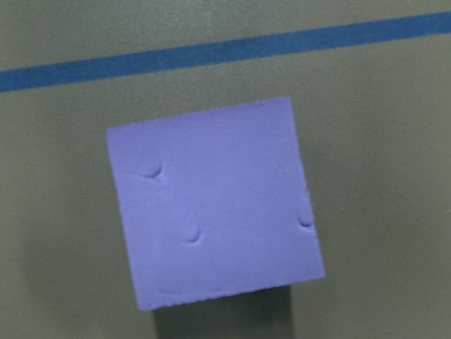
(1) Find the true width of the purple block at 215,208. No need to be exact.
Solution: approximately 6 cm
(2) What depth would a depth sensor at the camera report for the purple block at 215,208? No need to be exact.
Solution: approximately 13 cm
